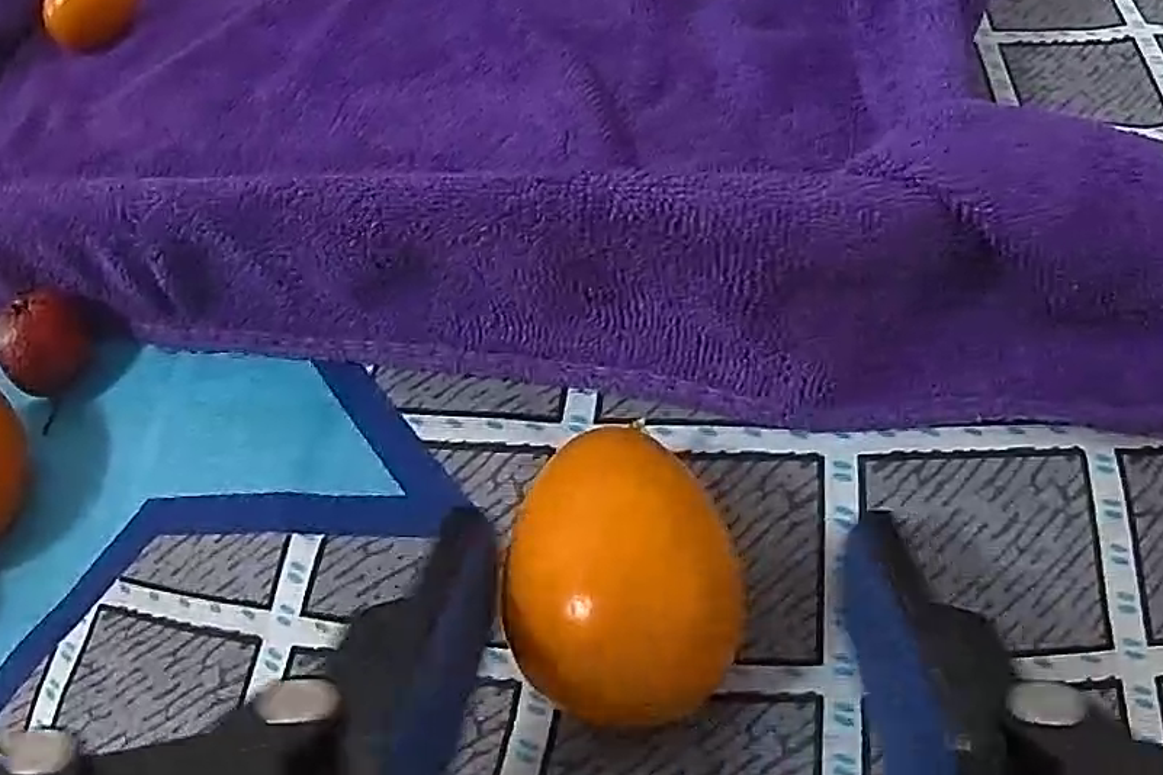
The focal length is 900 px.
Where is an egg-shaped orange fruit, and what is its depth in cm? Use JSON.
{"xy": [626, 576], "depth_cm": 10.0}
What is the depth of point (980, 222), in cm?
11.9
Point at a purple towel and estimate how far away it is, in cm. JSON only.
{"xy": [478, 131], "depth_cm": 19.0}
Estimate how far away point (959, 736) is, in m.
0.07
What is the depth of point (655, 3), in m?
0.22
